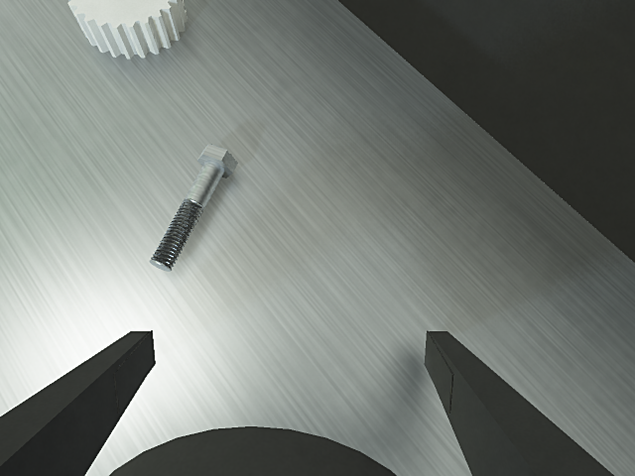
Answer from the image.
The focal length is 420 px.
Q: Less than 50 centimetres between the lens and the bolt near 193,204? (Y/N)
A: Y
Q: Depth estimate for the gear near 130,24, please. Use centimetres. Roughly is fine.
A: 21 centimetres
Q: If I'm looking through this camera, how far away is point 386,52 in centimetres? Roughly is fine.
A: 24 centimetres
Q: When you look at this photo, can you tell me which of the two, point 57,231 or point 444,138, is positioned farther away from the camera that took it?
A: point 444,138
Q: Which has the larger distance to the camera, point 299,255 or point 359,93?
A: point 359,93
Q: Nearer to camera: point 523,176, or point 460,468?
A: point 460,468
